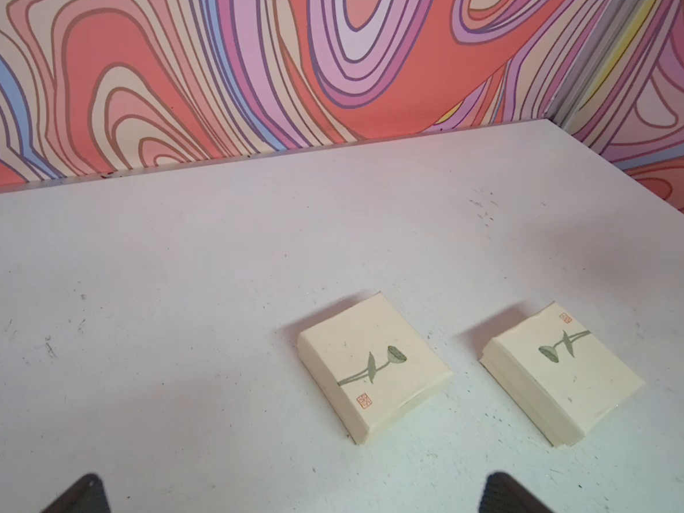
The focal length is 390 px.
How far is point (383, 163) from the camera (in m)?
0.55
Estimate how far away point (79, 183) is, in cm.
44.6
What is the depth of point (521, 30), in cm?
59.5
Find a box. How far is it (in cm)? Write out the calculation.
Pixel: (377, 368)
Opposite edges: (340, 313), (407, 412)
Size in pixels = sqrt((407 - 340)^2 + (412 - 313)^2) = 120 px
Actual size: about 8.7 cm
Distance from the camera = focal length * actual size / size in pixels = 390 * 8.7 / 120 = 28.3 cm
